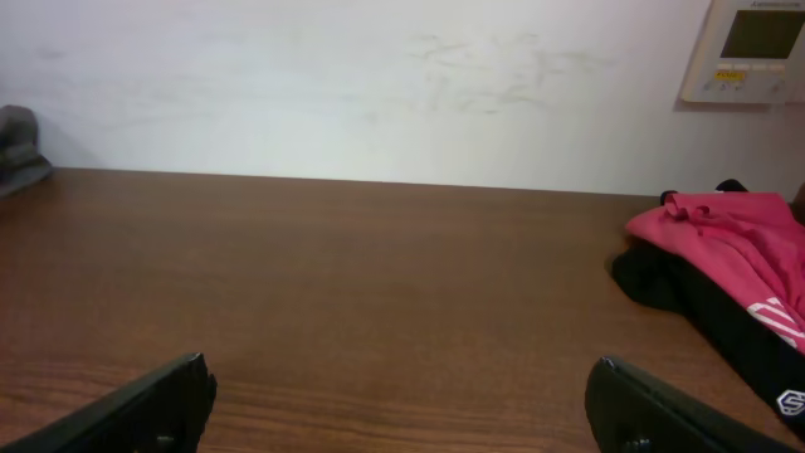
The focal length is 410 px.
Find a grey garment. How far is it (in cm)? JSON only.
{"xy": [27, 167], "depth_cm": 60.1}
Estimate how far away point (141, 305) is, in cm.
37.4
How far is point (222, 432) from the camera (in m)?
0.27
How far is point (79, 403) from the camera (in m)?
0.28
